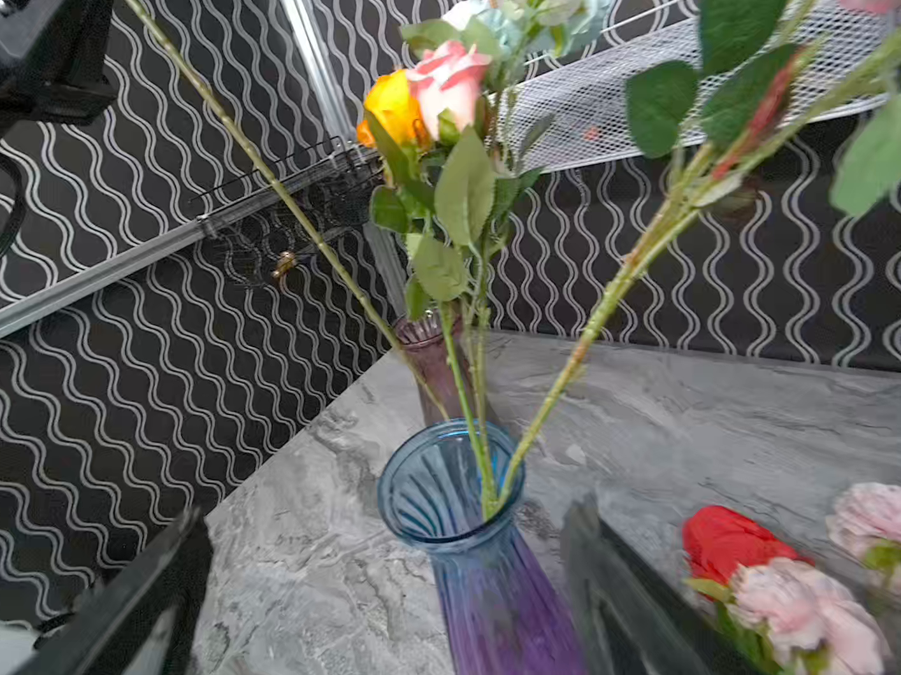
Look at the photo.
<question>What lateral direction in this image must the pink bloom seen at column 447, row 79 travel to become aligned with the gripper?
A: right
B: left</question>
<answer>B</answer>
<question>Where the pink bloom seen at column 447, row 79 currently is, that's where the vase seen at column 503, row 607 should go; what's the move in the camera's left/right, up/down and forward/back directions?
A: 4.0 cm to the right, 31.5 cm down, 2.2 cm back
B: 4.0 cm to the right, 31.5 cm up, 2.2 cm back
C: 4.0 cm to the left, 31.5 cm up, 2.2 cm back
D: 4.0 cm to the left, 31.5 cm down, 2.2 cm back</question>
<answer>C</answer>
